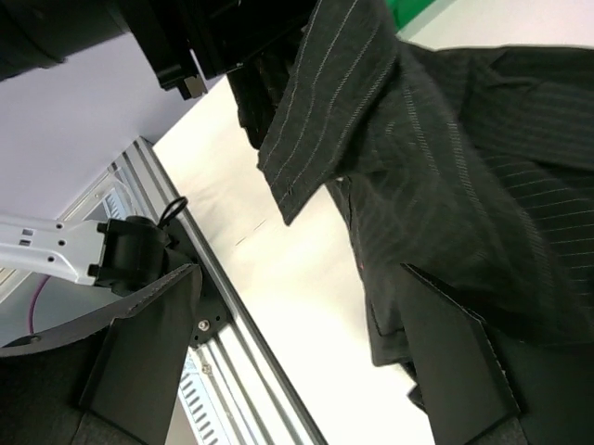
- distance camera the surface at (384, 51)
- 13.7cm
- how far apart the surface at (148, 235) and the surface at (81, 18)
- 31.5cm
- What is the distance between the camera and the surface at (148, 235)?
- 41.3cm
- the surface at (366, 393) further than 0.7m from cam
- no
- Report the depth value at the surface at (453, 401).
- 9.7cm
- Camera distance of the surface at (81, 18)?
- 12.5cm
